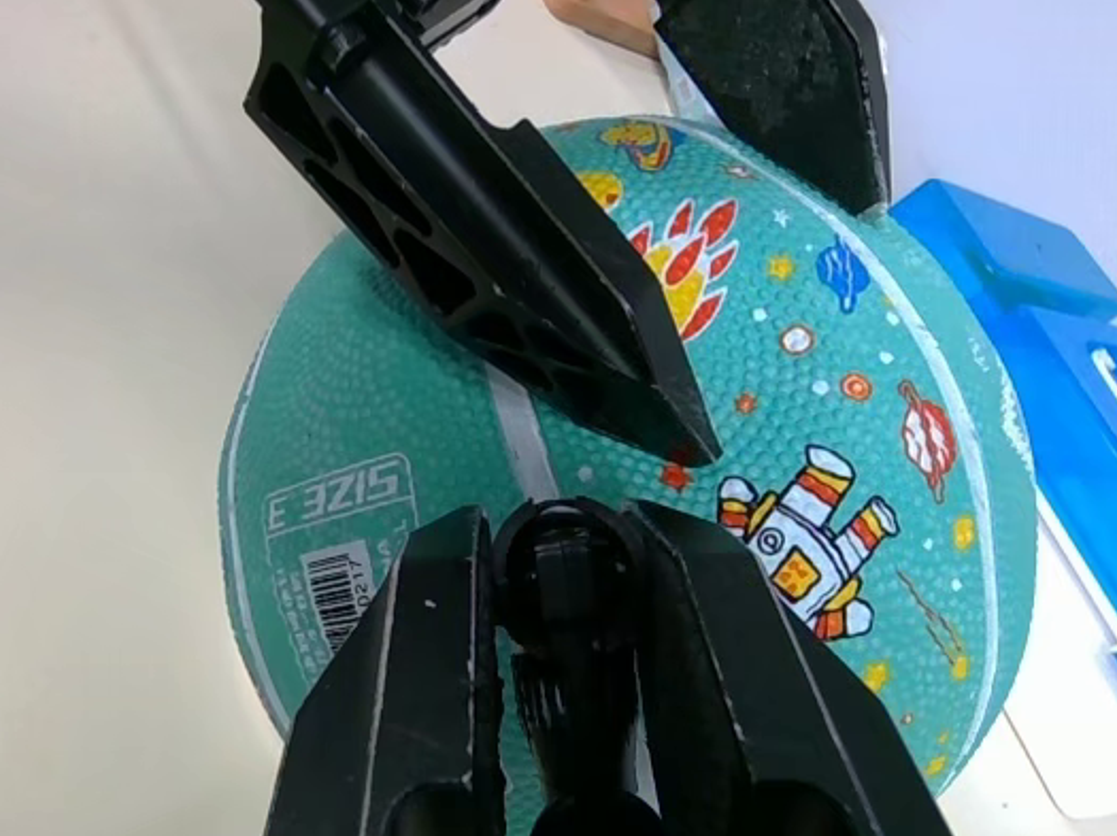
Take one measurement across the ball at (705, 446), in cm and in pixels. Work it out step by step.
Physical span ≈ 13.4 cm
Edges: (240, 401), (1030, 478)
Apparent span = √((1030 − 240)² + (478 − 401)²) = 794 px
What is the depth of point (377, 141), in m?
0.116
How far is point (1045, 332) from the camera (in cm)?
44.1
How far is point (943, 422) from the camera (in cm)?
11.9
